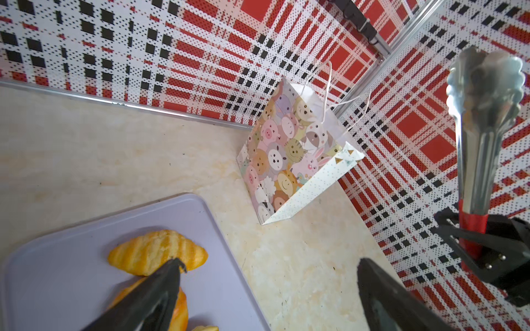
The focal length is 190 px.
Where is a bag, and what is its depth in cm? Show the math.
Location: (291, 159)
Edges: (266, 104), (316, 196)
Span in the image = sqrt((316 - 266)^2 + (196 - 104)^2) = 105 px
Actual span ≈ 24.0 cm
Depth = focal length * actual span / span in the image = 190 * 24.0 / 105 = 43.4 cm
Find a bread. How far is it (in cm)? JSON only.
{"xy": [140, 255], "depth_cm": 27.5}
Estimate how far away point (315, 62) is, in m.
0.66
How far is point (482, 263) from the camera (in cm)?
25.7
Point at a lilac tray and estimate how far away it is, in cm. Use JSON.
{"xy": [61, 283], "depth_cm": 24.7}
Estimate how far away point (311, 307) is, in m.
0.41
